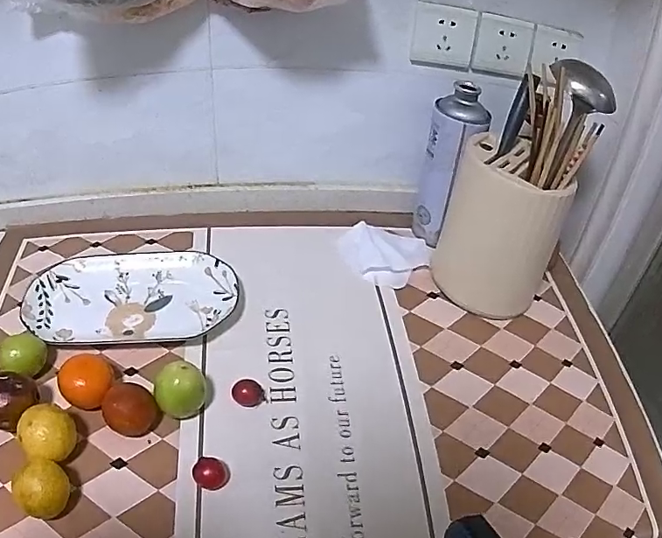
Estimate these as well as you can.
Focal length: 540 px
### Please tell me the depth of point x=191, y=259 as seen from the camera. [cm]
68.9 centimeters.

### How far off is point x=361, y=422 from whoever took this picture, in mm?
556 millimeters.

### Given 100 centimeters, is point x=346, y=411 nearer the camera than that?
Yes.

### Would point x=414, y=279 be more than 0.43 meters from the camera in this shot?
Yes.

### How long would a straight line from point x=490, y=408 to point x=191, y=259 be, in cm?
41.5 centimeters.

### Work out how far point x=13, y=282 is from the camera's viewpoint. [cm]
65.9 centimeters.

